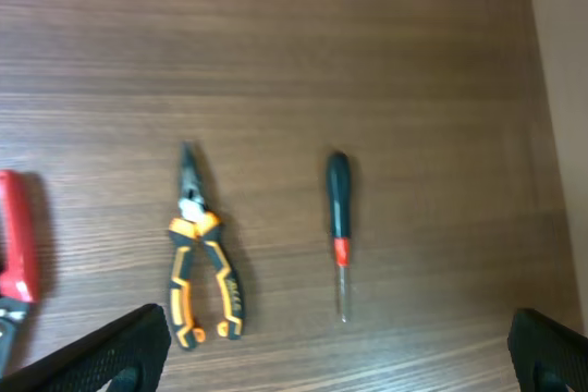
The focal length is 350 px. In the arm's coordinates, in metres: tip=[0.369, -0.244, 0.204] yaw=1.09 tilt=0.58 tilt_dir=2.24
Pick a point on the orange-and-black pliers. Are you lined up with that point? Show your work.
Orange-and-black pliers: pixel (196, 227)
Spot straight below the gripper: (274, 257)
Error right in the image ≈ -0.063 m
Error up in the image ≈ 0.025 m
Image right, in the arm's axes = (cos(yaw), sin(yaw)) = (cos(1.09), sin(1.09)) = (0.462, 0.887)
Image up, in the arm's axes = (-sin(yaw), cos(yaw)) = (-0.887, 0.462)
Move = error right × image right + error up × image up = -0.063 × (0.462, 0.887) + 0.025 × (-0.887, 0.462) = (-0.051, -0.044) m
Goal = tip + move = (0.369, -0.244) + (-0.051, -0.044) = (0.318, -0.288) m
Distance to move = √((-0.051)² + (-0.044)²) = 0.067 m
Lined up (within 0.02 m)? 0.067 ≥ 0.02, so no
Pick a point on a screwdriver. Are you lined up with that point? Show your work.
Screwdriver: pixel (339, 168)
Spot straight below the gripper: (274, 257)
Error right in the image ≈ 0.053 m
Error up in the image ≈ 0.077 m
Image right, in the arm's axes = (cos(yaw), sin(yaw)) = (cos(1.09), sin(1.09)) = (0.462, 0.887)
Image up, in the arm's axes = (-sin(yaw), cos(yaw)) = (-0.887, 0.462)
Move = error right × image right + error up × image up = 0.053 × (0.462, 0.887) + 0.077 × (-0.887, 0.462) = (-0.044, 0.083) m
Goal = tip + move = (0.369, -0.244) + (-0.044, 0.083) = (0.325, -0.161) m
Distance to move = √((-0.044)² + 0.083²) = 0.094 m
Lined up (within 0.02 m)? 0.094 ≥ 0.02, so no
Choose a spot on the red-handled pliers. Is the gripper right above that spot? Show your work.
Red-handled pliers: pixel (17, 279)
Spot straight below the gripper: (274, 257)
Error right in the image ≈ -0.180 m
Error up in the image ≈ -0.014 m
Image right, in the arm's axes = (cos(yaw), sin(yaw)) = (cos(1.09), sin(1.09)) = (0.462, 0.887)
Image up, in the arm's axes = (-sin(yaw), cos(yaw)) = (-0.887, 0.462)
Move = error right × image right + error up × image up = -0.180 × (0.462, 0.887) + (-0.014) × (-0.887, 0.462) = (-0.071, -0.166) m
Goal = tip + move = (0.369, -0.244) + (-0.071, -0.166) = (0.298, -0.410) m
Distance to move = √((-0.071)² + (-0.166)²) = 0.181 m
Lined up (within 0.02 m)? 0.181 ≥ 0.02, so no
